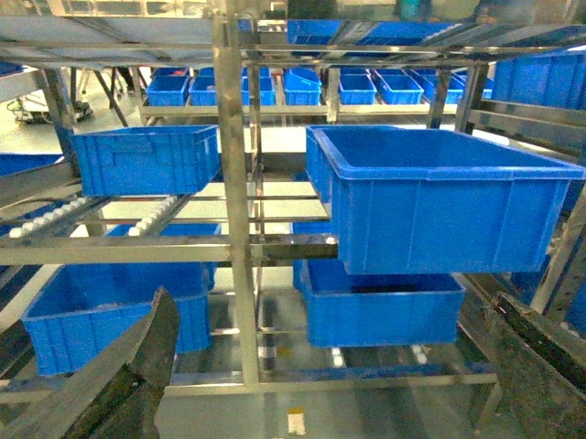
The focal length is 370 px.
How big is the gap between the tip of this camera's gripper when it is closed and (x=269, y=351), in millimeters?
1299

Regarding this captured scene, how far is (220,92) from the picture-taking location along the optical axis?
578mm

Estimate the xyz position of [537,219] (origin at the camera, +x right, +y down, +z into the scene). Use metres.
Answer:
(0.361, -0.013, 0.558)

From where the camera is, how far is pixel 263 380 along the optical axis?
0.91m

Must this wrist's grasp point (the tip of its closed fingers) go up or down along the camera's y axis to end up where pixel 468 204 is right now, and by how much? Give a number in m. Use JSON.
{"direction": "up", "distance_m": 0.058}

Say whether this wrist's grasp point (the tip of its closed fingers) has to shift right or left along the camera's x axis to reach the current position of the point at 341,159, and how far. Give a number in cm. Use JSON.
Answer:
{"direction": "right", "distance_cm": 5.4}

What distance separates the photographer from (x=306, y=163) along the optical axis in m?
1.38

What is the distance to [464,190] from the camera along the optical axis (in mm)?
525

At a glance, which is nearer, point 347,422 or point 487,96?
point 347,422

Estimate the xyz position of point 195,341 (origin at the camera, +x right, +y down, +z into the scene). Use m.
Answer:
(-0.281, 0.306, 1.001)

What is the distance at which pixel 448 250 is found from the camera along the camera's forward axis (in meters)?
0.57

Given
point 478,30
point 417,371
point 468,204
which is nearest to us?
point 468,204

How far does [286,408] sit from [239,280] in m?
0.61

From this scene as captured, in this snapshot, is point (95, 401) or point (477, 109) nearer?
point (95, 401)

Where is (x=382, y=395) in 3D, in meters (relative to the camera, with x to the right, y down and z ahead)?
(0.267, 0.541, 1.194)

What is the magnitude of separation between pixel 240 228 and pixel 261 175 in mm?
701

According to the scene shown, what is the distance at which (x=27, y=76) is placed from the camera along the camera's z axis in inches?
42.95

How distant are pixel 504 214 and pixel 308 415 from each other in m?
0.88

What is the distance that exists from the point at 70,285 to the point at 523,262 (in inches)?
46.19

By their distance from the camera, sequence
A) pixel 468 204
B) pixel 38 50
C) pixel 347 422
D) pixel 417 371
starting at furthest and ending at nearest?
pixel 347 422 → pixel 417 371 → pixel 38 50 → pixel 468 204

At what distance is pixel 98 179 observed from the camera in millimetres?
969

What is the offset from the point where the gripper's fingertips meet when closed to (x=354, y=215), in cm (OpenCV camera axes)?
(7.0, -4.2, 43.1)

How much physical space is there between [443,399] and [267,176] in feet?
3.17

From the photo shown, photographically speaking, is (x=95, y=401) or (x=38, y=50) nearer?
(x=95, y=401)

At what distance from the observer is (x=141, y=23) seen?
593 mm

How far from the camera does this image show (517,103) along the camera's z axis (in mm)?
1061

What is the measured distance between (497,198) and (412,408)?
869 mm
